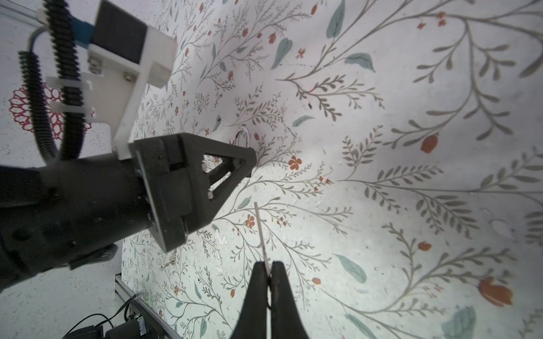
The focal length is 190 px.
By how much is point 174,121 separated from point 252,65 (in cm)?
23.0

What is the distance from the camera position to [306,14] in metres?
0.188

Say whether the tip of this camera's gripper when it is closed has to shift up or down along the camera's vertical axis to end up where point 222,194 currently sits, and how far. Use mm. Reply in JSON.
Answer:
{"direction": "up", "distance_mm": 27}

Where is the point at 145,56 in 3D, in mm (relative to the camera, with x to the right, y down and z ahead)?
(-84, -69, 128)

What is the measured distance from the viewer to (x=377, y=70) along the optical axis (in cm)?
14.3

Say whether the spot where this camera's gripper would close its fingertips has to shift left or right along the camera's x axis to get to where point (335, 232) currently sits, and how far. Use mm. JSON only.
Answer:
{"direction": "right", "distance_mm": 56}

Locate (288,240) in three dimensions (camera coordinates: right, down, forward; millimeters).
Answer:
(19, 70, 187)

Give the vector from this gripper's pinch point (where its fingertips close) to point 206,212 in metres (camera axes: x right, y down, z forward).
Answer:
(-0.046, -0.017, 0.047)

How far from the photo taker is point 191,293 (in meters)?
0.304

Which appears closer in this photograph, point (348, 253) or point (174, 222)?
point (174, 222)

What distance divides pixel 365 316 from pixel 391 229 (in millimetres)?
65

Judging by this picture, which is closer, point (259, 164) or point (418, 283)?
point (418, 283)

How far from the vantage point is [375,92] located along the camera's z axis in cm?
14.3

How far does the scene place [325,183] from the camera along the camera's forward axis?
16.6cm

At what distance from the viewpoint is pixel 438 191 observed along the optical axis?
11.7 cm

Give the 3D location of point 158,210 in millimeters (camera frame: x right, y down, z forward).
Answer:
(-65, 25, 111)

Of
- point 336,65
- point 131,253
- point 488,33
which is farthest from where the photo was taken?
point 131,253

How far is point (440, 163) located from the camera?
117 mm

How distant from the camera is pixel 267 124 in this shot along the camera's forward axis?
0.214 m

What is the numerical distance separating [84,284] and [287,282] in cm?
81.3

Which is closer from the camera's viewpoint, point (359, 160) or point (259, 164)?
point (359, 160)

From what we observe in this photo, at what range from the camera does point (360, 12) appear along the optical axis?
154 mm

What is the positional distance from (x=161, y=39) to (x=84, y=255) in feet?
0.458

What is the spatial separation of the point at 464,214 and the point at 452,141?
4.0 centimetres

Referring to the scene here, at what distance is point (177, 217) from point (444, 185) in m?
0.165

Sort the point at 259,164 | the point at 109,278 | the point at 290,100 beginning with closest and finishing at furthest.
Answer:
the point at 290,100 < the point at 259,164 < the point at 109,278

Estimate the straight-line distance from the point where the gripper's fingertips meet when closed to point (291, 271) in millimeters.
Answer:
103
